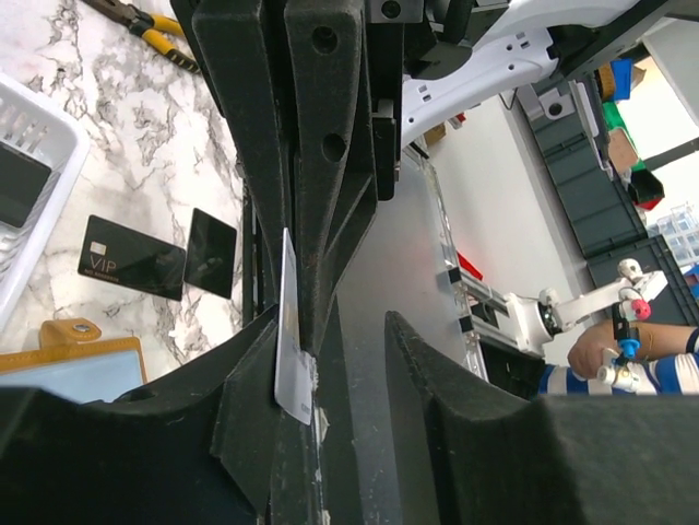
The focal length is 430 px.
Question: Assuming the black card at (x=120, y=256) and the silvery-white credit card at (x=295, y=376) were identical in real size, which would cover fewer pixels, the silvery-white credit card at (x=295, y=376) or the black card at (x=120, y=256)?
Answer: the black card

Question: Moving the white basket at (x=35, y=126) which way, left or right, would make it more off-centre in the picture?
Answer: left

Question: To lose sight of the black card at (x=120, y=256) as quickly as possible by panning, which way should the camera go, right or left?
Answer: right

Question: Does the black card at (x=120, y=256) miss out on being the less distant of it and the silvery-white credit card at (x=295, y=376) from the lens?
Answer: yes

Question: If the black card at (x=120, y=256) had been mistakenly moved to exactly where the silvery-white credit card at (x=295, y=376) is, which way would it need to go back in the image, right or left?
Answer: left

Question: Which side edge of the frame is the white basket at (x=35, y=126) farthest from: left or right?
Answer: right

